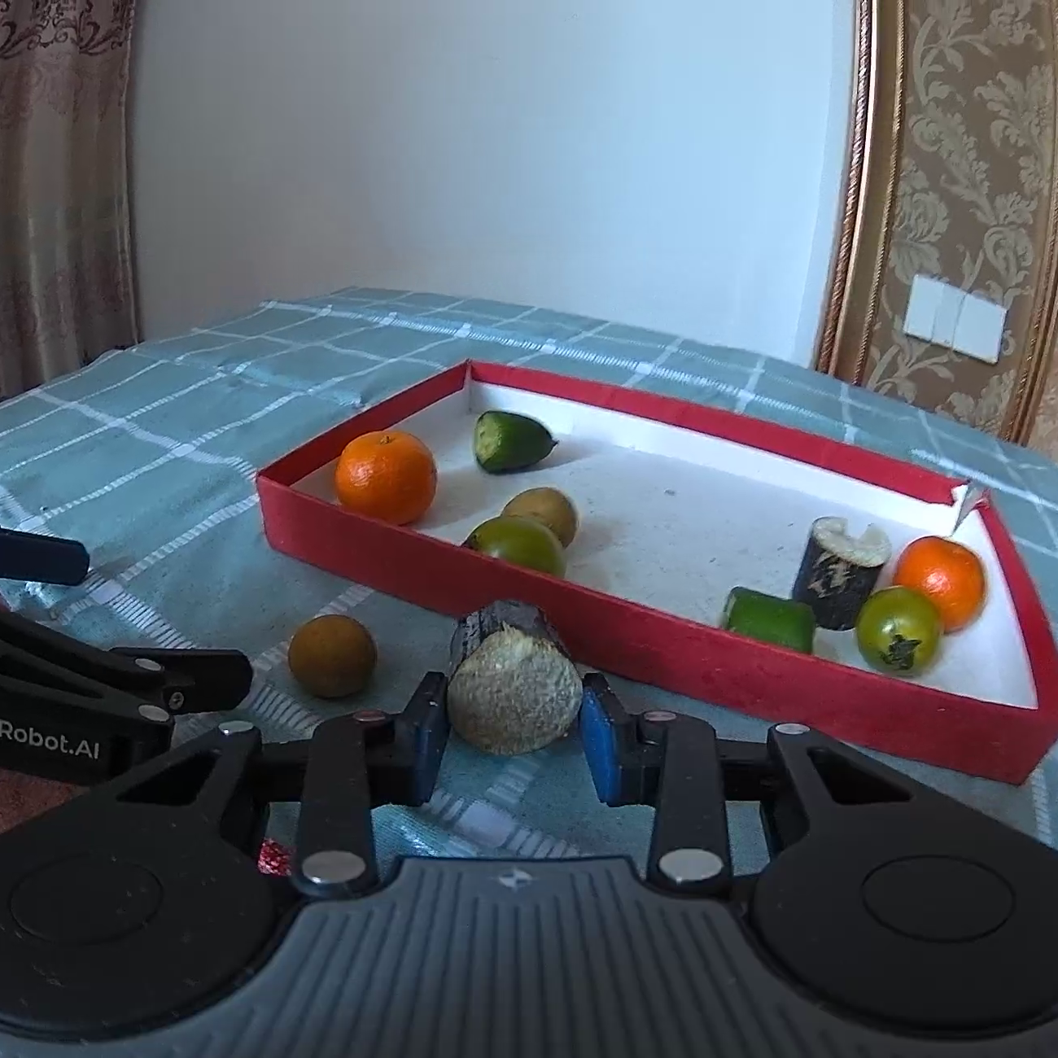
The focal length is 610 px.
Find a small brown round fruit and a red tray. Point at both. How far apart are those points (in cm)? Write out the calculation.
Small brown round fruit: pixel (333, 656), depth ~ 16.7 cm
Red tray: pixel (683, 652), depth ~ 17.4 cm
Difference across the image ~ 10.2 cm
Depth difference = 17.4 - 16.7 = 0.7 cm
Straight-line distance = sqrt(difference across the image**2 + depth difference**2) = sqrt(10.2**2 + 0.7**2) = 10.2 cm
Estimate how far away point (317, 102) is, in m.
0.764
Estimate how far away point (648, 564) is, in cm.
24.7
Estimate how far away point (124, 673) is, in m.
0.117
